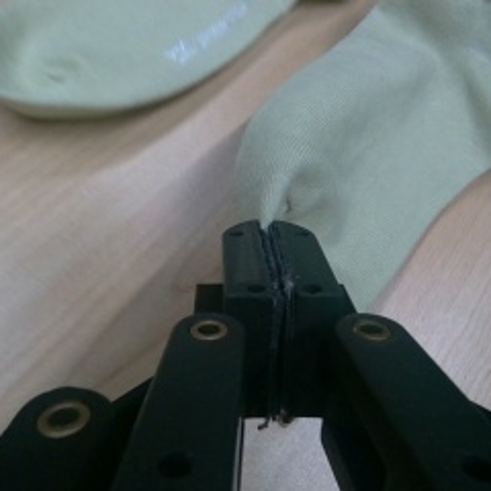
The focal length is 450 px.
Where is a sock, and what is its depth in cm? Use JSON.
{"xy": [451, 86], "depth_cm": 18.7}
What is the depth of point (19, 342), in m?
0.127
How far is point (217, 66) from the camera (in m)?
0.182
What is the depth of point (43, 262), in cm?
13.8
